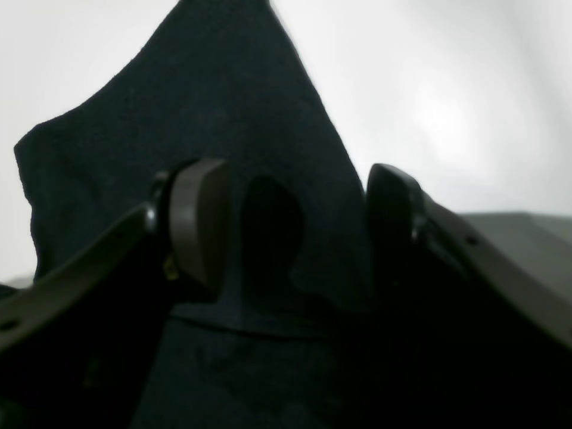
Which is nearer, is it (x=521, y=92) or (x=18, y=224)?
(x=521, y=92)

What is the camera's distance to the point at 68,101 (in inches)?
7.45

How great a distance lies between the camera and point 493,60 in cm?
10.8

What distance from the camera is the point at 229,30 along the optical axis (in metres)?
0.136

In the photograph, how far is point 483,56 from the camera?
110 millimetres

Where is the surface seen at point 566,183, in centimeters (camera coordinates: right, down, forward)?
(9.1, -1.0, 10.2)

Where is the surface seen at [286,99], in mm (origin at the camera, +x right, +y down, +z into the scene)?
(0, -44, 124)

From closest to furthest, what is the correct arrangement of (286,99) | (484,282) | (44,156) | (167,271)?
(484,282), (167,271), (286,99), (44,156)

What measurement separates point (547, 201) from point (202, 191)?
0.110 meters

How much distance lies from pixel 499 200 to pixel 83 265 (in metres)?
0.124

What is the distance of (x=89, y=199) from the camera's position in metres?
0.165

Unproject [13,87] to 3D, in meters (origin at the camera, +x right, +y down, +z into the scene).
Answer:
(-0.169, -0.079, 0.205)

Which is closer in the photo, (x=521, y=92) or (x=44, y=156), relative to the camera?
(x=521, y=92)

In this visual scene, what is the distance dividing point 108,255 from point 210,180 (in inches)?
1.27

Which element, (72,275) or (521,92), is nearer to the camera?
(72,275)

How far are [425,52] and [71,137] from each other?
0.167 metres

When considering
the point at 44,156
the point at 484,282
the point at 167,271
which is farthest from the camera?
the point at 44,156

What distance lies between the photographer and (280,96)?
12.5cm

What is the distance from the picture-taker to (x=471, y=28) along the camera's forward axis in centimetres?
11.0

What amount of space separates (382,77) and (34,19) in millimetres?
211

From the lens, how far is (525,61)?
4.12 inches

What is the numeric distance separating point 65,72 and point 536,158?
0.233 m

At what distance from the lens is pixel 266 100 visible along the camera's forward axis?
12.7 centimetres
